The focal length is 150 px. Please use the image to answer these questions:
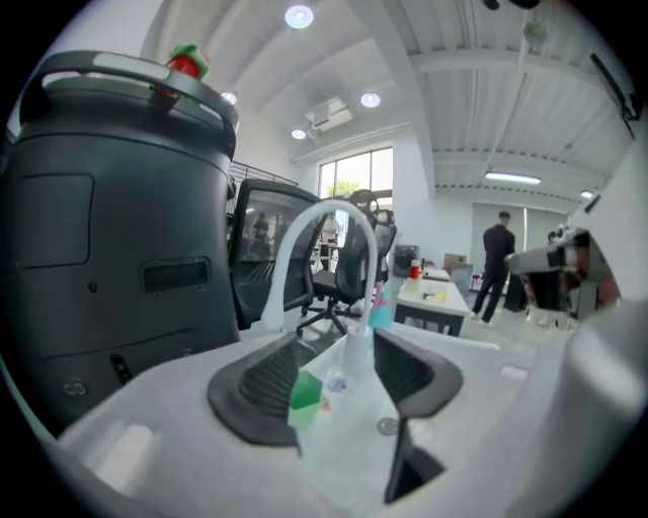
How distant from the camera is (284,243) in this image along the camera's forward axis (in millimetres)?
185

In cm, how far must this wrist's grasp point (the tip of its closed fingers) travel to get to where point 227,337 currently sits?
33.7

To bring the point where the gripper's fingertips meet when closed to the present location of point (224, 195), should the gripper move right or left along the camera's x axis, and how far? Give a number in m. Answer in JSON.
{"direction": "left", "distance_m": 0.250}

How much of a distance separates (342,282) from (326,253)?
242.1cm

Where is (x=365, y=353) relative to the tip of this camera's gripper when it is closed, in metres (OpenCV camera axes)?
(0.069, 0.160, 0.191)

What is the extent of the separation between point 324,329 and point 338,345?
1.029 meters

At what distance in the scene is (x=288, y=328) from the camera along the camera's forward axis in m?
1.224

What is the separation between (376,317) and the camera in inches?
15.81

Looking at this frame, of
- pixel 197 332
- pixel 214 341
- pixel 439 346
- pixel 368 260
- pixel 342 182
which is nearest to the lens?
pixel 197 332

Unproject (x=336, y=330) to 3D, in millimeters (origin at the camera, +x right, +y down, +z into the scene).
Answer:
(60, 662, 1302)

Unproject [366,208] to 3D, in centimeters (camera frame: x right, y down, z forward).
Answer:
(25.0, -33.6, 102.0)

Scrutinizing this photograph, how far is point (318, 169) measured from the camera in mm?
5604

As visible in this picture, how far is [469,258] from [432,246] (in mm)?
1122

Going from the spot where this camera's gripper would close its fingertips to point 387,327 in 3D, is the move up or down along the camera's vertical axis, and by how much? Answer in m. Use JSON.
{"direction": "down", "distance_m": 0.145}

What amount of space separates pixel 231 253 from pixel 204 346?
1.280 ft

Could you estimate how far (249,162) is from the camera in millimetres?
4411

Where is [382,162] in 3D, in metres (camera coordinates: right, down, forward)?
(1.749, -3.189, 4.511)

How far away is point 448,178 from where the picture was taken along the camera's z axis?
3085 millimetres

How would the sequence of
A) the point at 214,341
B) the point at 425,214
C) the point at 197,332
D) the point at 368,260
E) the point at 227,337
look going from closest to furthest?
the point at 197,332 → the point at 214,341 → the point at 227,337 → the point at 368,260 → the point at 425,214

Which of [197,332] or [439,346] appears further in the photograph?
[439,346]

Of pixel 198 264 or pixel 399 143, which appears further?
pixel 399 143

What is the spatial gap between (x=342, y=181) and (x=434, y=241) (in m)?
3.810

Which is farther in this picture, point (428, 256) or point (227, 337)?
point (428, 256)

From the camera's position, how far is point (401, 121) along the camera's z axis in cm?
337.5

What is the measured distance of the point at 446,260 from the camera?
3747 mm

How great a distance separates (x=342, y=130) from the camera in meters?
4.404

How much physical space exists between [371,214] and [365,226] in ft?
2.830
